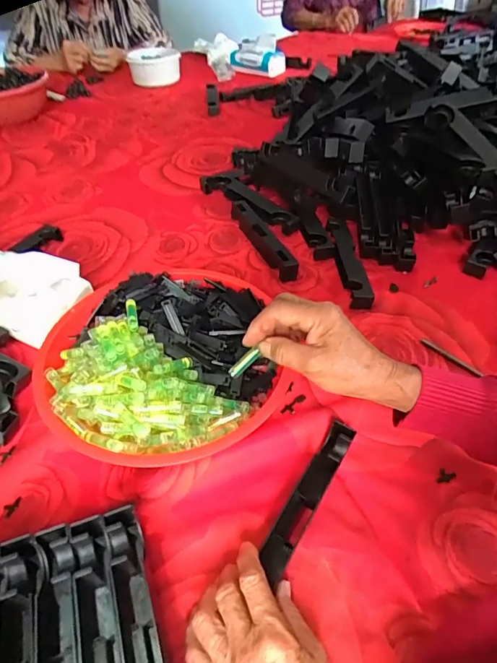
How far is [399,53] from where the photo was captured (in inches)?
33.55

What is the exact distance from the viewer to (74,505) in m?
0.380

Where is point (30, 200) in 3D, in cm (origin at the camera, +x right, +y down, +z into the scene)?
(-40.0, -24.1, 77.3)

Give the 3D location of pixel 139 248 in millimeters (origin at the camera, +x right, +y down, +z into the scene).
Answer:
(-173, -133, 670)

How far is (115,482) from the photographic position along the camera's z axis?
392mm

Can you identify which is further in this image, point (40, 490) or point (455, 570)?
point (40, 490)

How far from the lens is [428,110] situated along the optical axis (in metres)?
0.675

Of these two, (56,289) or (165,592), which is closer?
(165,592)

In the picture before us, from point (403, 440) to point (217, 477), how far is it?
7.43 inches

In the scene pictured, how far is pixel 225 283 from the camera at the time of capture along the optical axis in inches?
19.55

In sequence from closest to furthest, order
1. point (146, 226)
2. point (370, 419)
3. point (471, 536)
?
point (471, 536)
point (370, 419)
point (146, 226)

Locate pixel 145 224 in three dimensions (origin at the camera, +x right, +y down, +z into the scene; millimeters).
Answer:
(-176, -183, 717)

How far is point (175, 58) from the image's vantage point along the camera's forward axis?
132.4 centimetres

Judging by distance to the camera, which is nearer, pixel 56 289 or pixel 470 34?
pixel 56 289

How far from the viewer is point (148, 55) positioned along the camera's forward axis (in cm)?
132.3

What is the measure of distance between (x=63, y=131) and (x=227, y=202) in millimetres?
550

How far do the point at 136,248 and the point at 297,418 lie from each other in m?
0.396

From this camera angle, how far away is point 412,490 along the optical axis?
394mm

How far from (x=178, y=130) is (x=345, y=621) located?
1.056 m

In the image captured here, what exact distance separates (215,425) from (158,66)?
127.2 cm

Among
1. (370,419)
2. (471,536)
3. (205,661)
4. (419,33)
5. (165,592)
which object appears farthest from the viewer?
(419,33)

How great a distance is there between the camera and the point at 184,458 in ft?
1.132

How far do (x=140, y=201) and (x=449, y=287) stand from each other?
57.0cm
